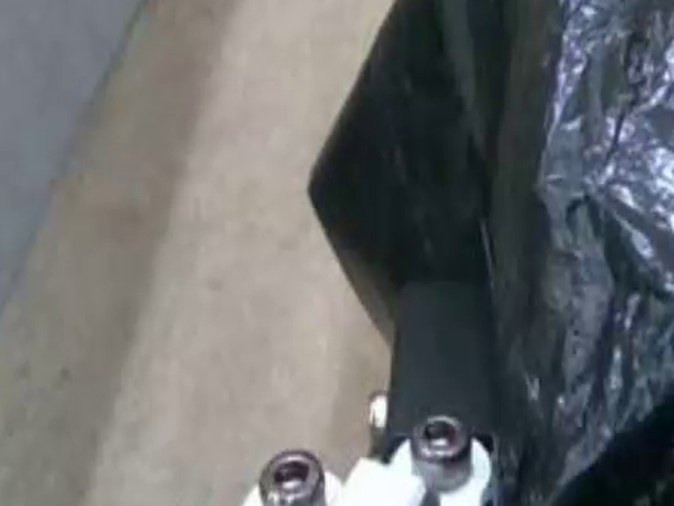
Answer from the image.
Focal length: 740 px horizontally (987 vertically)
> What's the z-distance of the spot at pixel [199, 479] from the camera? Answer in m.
About 0.47 m.
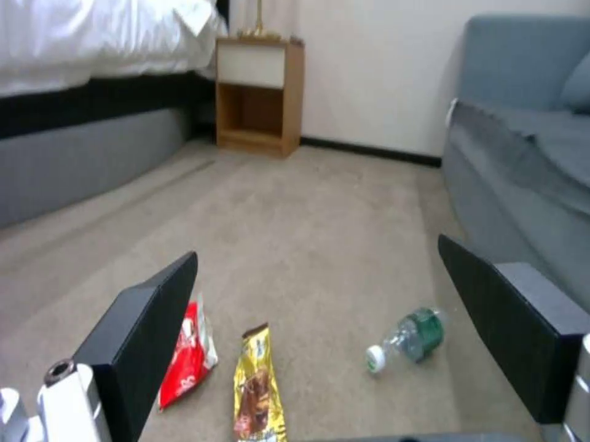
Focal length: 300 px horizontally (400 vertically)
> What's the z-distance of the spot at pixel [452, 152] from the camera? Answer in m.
About 1.22 m.
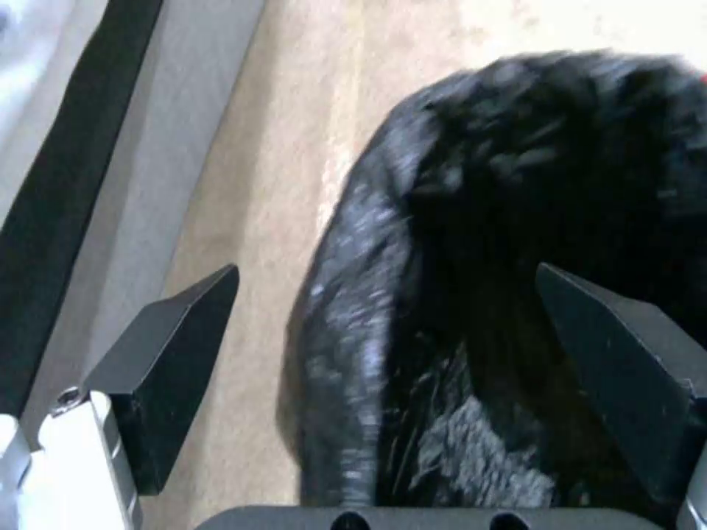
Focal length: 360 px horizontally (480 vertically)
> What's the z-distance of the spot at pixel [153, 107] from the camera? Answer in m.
About 0.41 m.
